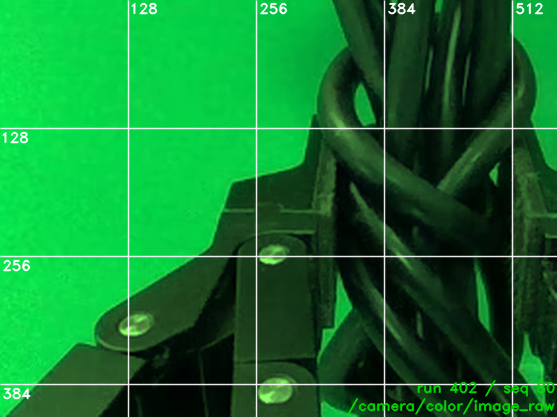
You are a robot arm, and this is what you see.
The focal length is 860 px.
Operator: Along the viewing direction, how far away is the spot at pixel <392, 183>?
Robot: About 13.7 cm.
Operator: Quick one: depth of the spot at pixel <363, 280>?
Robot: About 14.4 cm.
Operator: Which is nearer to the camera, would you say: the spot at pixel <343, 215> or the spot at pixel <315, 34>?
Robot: The spot at pixel <343, 215>.
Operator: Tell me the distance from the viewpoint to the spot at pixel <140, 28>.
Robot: About 25.1 cm.
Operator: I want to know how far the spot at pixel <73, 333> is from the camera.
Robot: About 26.6 cm.
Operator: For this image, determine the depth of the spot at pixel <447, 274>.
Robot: About 14.3 cm.
